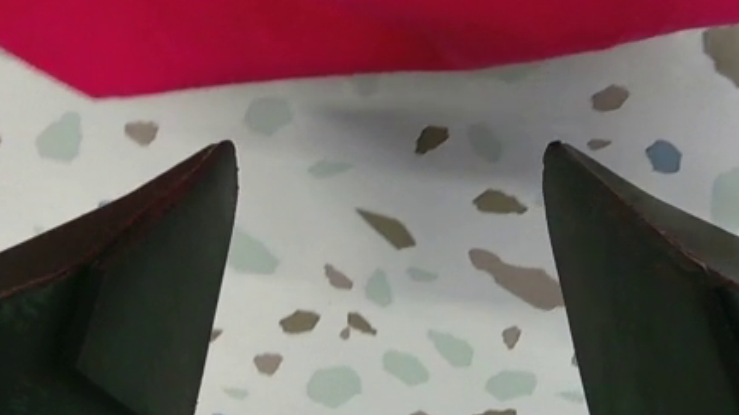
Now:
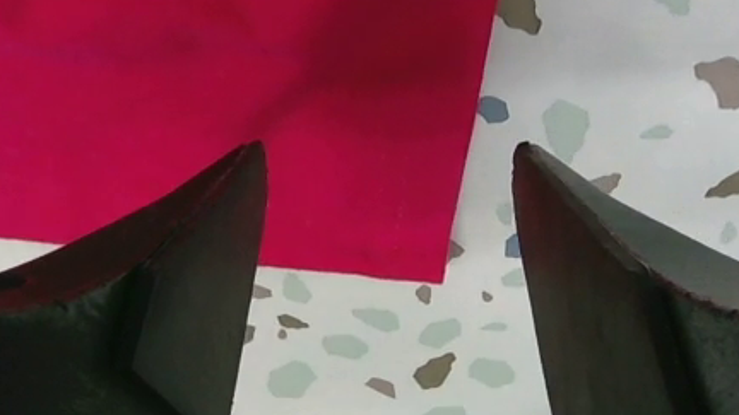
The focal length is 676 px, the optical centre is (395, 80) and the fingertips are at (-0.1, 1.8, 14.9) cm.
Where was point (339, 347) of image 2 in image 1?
[398, 366]
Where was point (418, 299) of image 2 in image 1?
[502, 341]
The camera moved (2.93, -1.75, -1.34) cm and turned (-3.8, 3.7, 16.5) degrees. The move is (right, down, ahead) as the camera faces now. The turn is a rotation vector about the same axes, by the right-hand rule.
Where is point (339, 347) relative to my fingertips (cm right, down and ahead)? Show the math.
In image 1: (398, 366)
Lens distortion: small
With the camera's turn undone = (398, 366) rotated by (3.8, -3.7, -16.5) degrees = (428, 309)
Disparity in x = 428 - 339 = 89 px
Pixels from centre = 428 - 395 = 33 px
Depth = (focal length * move right - pixels from centre * move ahead) / disparity = (676 * 2.93 - 33 * (-1.34)) / 89 = (1980.68 - (-44.22)) / 89 = 2024.9 / 89 = 22.8 cm
Right of the camera = (x - centre x) * depth / focal length = (339 - 395) * 22.8 / 676 = -1.9 cm
Down from the camera = (y - centre y) * depth / focal length = (347 - 80) * 22.8 / 676 = 9.0 cm
Offset = (right, down, depth) - fingertips = (-1.9, 9.0, 22.8) - (-0.1, 1.8, 14.9) = (-1.8, 7.2, 7.9) cm
Would closing now pinch that exact spot? no
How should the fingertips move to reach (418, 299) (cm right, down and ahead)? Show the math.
In image 1: (502, 341)
Lens distortion: small
With the camera's turn undone = (502, 341) rotated by (3.8, -3.7, -16.5) degrees = (517, 255)
Disparity in x = 517 - 418 = 99 px
Pixels from centre = 517 - 395 = 122 px
Depth = (focal length * move right - pixels from centre * move ahead) / disparity = (676 * 2.93 - 122 * (-1.34)) / 99 = (1980.68 - (-163.48)) / 99 = 2144.16 / 99 = 21.7 cm
Right of the camera = (x - centre x) * depth / focal length = (418 - 395) * 21.7 / 676 = 0.7 cm
Down from the camera = (y - centre y) * depth / focal length = (299 - 80) * 21.7 / 676 = 7.0 cm
Offset = (right, down, depth) - fingertips = (0.7, 7.0, 21.7) - (-0.1, 1.8, 14.9) = (0.8, 5.2, 6.8) cm
Would closing now pinch that exact spot? no
